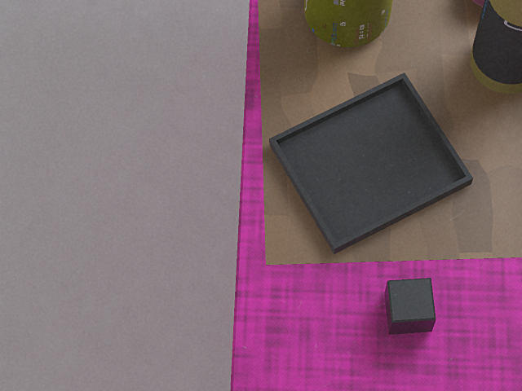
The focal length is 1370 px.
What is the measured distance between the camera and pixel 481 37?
0.980 m

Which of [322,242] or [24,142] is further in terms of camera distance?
[24,142]

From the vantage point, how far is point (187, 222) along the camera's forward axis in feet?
5.697

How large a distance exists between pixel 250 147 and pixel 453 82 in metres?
0.160

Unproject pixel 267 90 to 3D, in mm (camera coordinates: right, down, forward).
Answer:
(5, -78, 1024)

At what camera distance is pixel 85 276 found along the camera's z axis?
1.711 m

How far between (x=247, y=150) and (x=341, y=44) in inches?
4.27

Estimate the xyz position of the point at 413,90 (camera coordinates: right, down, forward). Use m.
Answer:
(0.113, -0.078, 1.009)

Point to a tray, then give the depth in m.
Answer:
(369, 162), 0.997 m

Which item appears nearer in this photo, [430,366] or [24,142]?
[430,366]

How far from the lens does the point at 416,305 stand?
92.6 cm

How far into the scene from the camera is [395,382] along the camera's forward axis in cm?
93.7

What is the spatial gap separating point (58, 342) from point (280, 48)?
0.752 meters

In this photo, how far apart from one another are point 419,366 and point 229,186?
83.8 cm

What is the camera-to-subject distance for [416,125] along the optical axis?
100.7 centimetres

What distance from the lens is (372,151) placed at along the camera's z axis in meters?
1.000

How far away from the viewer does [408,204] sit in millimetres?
983

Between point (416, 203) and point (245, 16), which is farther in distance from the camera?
point (245, 16)
